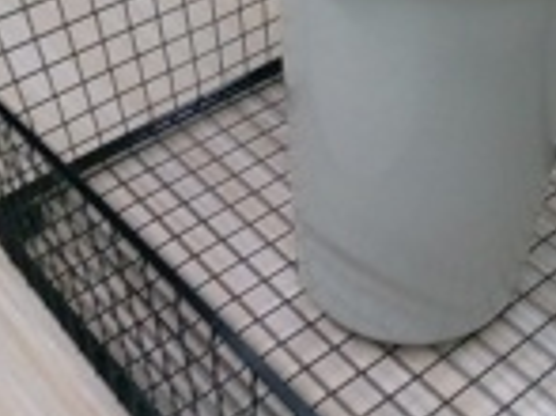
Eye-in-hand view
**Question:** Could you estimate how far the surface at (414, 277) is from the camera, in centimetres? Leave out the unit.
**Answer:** 24.5

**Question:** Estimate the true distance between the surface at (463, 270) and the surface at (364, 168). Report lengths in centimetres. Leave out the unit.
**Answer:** 5.0

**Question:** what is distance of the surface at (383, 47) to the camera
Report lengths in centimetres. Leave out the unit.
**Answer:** 19.2

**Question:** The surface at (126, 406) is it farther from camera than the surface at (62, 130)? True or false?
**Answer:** False.

